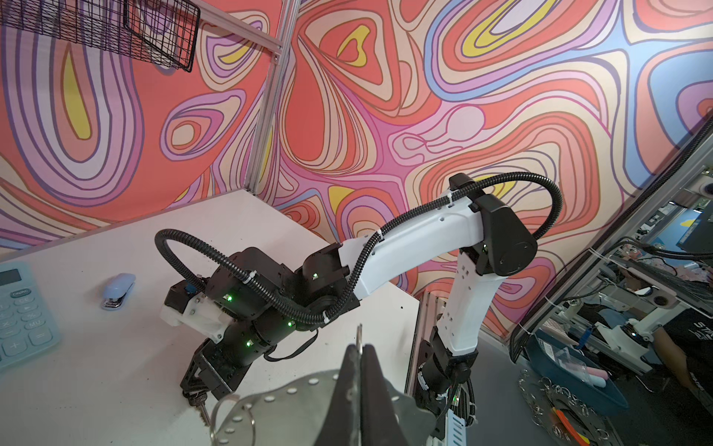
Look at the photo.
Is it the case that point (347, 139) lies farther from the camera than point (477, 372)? yes
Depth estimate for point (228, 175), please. Estimated at 33.3 inches.
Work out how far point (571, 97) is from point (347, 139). I'd say 22.3 inches.
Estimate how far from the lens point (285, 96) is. I'd estimate 32.1 inches.
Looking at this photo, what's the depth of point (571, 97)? Close to 22.5 inches.
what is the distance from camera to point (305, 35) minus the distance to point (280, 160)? Approximately -6.0 inches.
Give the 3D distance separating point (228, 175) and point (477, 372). Around 36.3 inches, point to point.
